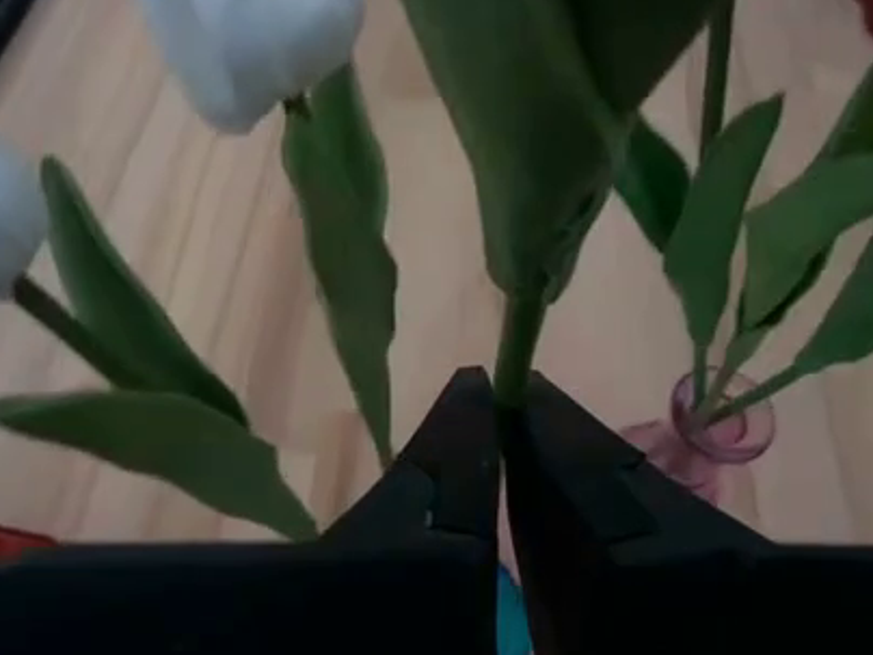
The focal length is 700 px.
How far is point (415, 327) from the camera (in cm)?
42.2
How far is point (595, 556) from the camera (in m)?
0.061
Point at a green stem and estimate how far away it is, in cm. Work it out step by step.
Pixel: (524, 312)
Edge pixels: (509, 407), (527, 296)
Apparent size = √((527 − 509)² + (407 − 296)²) = 112 px
Actual size ≈ 1.5 cm
Depth = focal length × actual size / apparent size = 700 × 1.5 / 112 = 9.4 cm
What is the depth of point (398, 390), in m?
0.401
